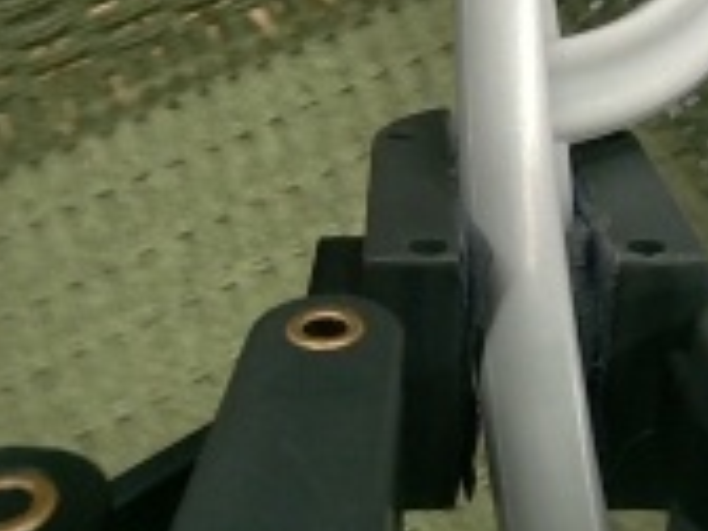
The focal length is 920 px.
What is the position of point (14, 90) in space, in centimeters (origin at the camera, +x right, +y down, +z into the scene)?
(-11.8, -6.2, 32.9)

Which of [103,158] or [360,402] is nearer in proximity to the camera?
[360,402]

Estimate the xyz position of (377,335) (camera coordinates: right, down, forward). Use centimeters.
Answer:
(0.2, 0.6, 7.6)

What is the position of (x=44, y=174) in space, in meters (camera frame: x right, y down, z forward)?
(-0.105, -0.032, 0.323)

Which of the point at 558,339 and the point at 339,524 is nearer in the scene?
the point at 339,524

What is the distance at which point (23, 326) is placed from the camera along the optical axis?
292 millimetres

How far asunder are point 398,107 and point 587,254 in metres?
0.23

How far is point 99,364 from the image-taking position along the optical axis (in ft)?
0.92

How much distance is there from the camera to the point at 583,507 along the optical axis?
0.08m

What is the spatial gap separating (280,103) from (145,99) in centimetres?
5.0

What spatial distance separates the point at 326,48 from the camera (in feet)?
1.12

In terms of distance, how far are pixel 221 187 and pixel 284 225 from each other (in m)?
0.03

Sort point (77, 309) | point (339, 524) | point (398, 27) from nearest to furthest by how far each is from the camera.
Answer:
point (339, 524) → point (77, 309) → point (398, 27)

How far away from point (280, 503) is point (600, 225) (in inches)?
1.72

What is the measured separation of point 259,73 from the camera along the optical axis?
33.7 cm

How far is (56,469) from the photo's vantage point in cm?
6.8

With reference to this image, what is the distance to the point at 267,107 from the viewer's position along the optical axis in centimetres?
32.7

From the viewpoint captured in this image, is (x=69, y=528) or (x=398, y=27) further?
(x=398, y=27)

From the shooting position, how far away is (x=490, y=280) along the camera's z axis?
8.6cm

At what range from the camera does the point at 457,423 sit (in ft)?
0.28

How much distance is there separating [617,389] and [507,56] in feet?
0.11

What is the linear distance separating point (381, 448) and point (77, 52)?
295 mm

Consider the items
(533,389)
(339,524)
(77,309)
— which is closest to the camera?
(339,524)
